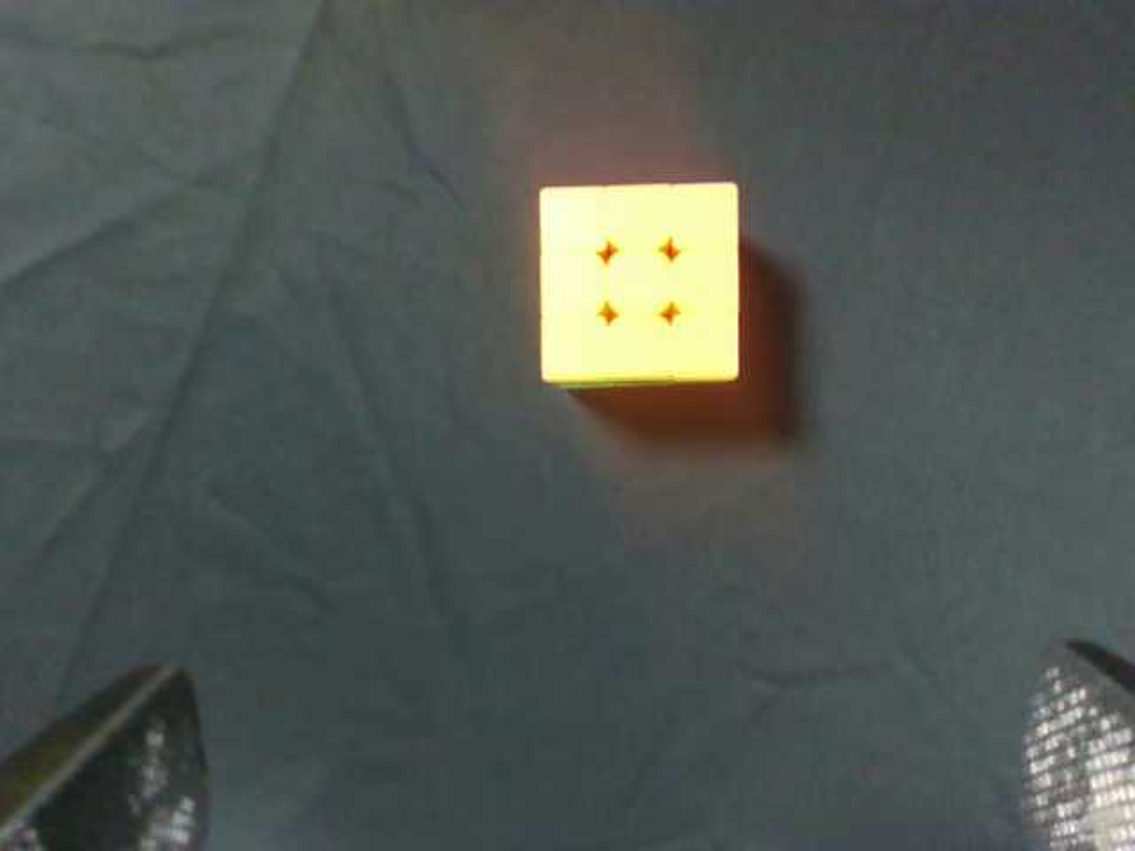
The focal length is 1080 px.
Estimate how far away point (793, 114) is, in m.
0.37
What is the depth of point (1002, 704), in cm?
37.1
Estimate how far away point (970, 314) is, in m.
0.37
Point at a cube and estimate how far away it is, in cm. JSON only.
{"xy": [641, 273], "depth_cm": 31.4}
